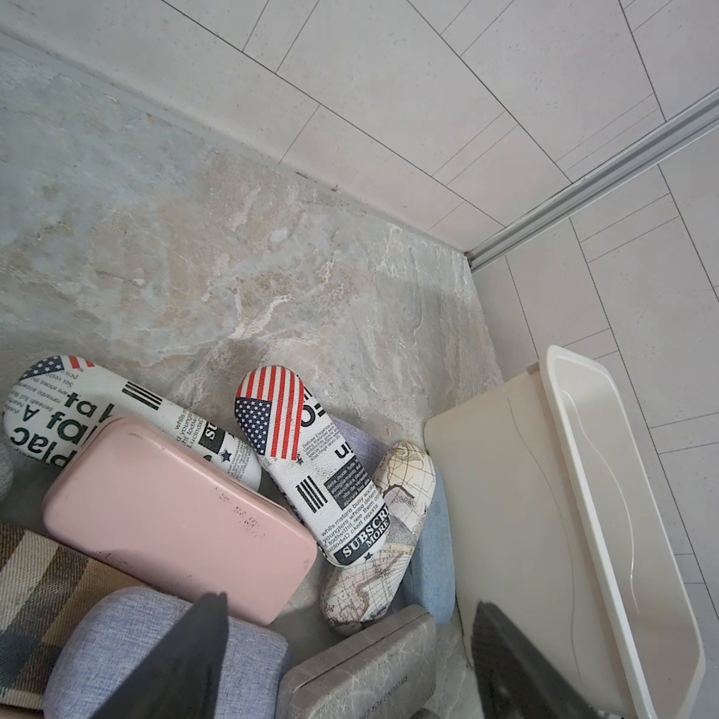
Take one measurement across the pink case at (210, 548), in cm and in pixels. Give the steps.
True size: about 16.3 cm
Endpoints: (71, 462), (290, 597)
Size in the image = sqrt((290 - 71)^2 + (597 - 462)^2) = 257 px
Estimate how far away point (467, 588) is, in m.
0.407
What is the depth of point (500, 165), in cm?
57.9
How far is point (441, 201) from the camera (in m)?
0.622
